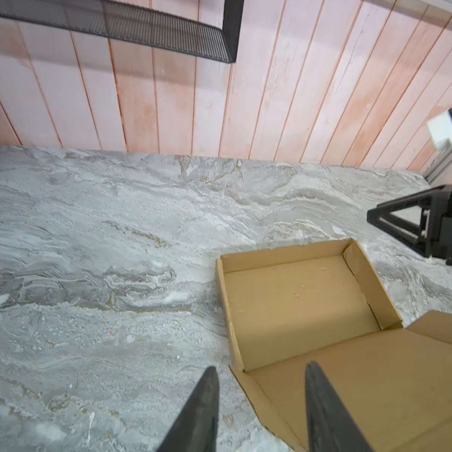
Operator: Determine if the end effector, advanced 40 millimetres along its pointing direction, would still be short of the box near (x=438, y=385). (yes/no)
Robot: Yes.
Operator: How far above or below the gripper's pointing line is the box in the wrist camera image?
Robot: 158 millimetres down.
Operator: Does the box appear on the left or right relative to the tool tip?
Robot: Right.
